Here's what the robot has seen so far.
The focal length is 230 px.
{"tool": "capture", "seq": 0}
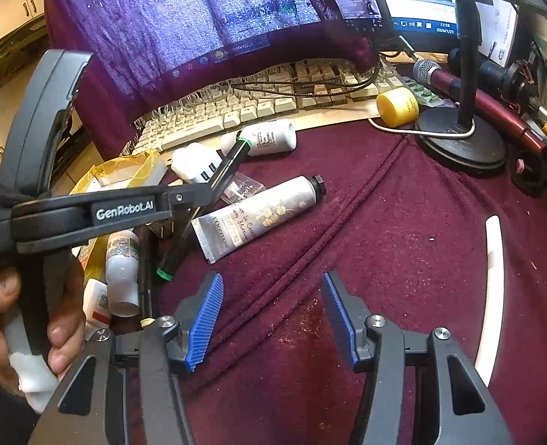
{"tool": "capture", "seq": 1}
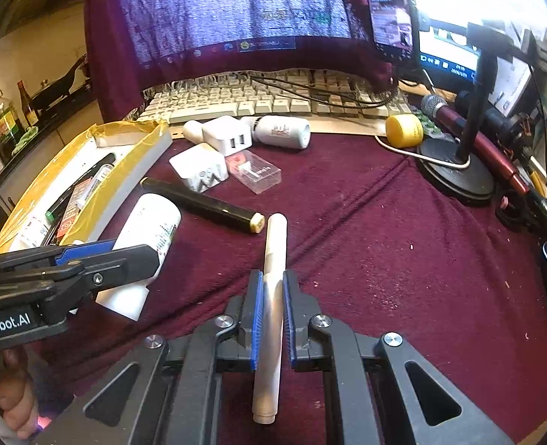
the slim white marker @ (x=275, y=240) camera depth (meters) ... 0.134
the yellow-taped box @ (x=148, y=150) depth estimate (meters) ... 0.234
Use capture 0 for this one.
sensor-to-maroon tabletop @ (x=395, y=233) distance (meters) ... 0.140
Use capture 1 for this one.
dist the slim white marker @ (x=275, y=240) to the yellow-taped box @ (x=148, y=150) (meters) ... 0.203
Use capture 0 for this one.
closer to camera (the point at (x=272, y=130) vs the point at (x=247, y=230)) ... point at (x=247, y=230)
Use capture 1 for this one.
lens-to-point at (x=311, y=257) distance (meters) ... 0.155
